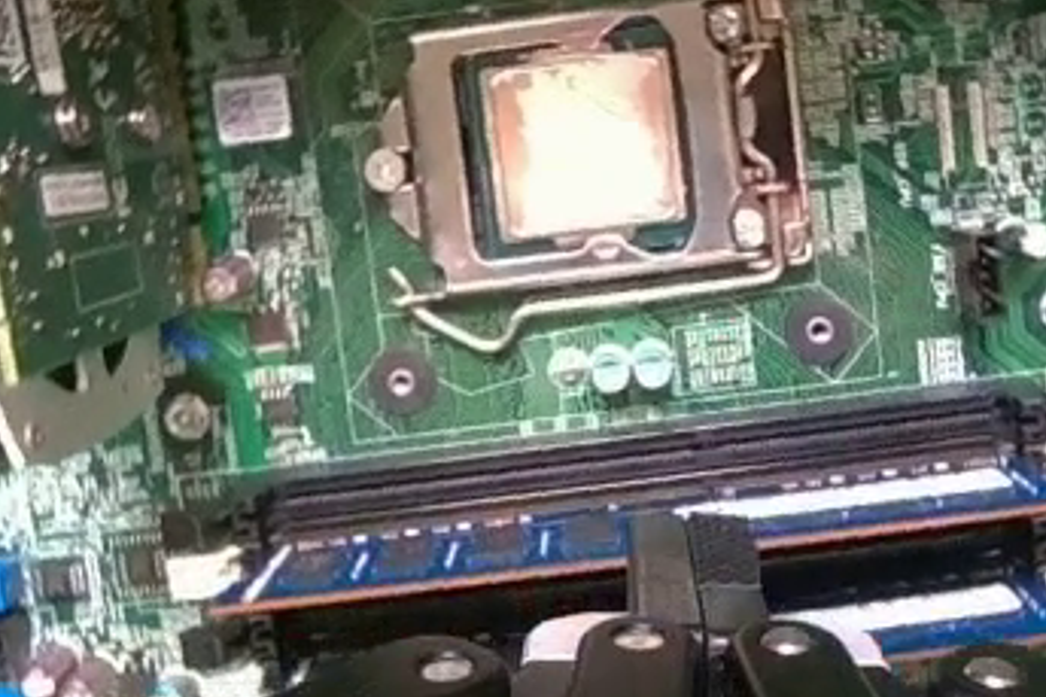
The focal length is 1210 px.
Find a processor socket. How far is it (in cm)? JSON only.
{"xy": [600, 156], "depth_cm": 20.7}
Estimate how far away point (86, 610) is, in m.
0.219
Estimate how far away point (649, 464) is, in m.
0.211
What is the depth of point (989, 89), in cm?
21.2
